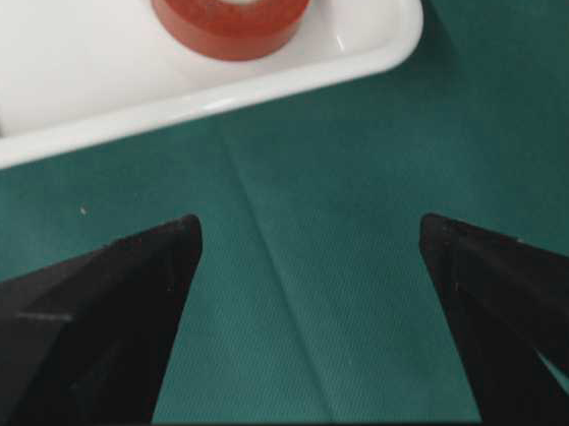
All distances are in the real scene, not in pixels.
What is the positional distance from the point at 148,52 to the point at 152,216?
0.257 ft

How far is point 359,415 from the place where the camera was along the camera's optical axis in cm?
26.4

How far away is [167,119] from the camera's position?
24.7 cm

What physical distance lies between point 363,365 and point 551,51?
7.82 inches

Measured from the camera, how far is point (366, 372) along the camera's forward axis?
0.27 meters

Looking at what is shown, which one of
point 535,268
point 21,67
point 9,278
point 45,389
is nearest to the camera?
point 45,389

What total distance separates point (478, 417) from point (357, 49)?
17.4 centimetres

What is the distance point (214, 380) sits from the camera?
258mm

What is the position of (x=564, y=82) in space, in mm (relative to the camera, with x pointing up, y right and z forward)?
(68, 145, 343)

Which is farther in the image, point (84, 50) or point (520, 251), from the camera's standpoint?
point (84, 50)

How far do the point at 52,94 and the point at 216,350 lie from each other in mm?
131

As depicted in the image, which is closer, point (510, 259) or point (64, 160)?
point (510, 259)

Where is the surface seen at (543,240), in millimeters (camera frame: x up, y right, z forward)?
(-13, 121, 308)

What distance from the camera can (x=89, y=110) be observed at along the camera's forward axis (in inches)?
11.22

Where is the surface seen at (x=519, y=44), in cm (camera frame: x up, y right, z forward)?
(8.8, 12.3, 34.6)

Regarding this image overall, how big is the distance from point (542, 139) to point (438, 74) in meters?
0.06

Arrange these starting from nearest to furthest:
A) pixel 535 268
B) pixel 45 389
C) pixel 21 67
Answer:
pixel 45 389
pixel 535 268
pixel 21 67

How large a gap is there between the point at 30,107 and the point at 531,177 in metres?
0.23

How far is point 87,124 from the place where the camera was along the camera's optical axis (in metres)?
0.24

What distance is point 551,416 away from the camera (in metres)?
0.11

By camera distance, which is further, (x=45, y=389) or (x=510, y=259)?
(x=510, y=259)

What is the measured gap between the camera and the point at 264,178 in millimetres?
292

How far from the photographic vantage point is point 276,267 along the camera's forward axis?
279mm
